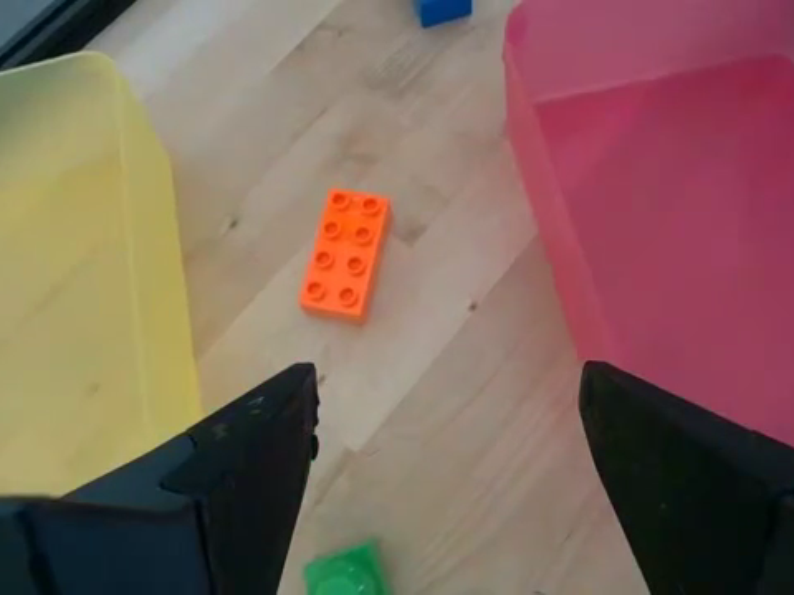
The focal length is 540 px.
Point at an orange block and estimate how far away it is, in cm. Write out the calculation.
Pixel: (344, 261)
Edge pixels: (330, 314), (361, 192)
Size in pixels = sqrt((361 - 330)^2 + (314 - 192)^2) = 126 px
Actual size: about 6.4 cm
Depth = focal length * actual size / size in pixels = 540 * 6.4 / 126 = 27.4 cm
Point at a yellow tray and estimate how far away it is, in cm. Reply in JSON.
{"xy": [32, 385], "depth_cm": 27.4}
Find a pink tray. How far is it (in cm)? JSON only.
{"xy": [715, 118], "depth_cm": 29.1}
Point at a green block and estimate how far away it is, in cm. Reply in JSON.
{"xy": [354, 569], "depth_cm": 21.9}
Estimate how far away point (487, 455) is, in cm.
24.8
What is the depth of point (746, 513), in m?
0.06
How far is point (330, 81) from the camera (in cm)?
31.6
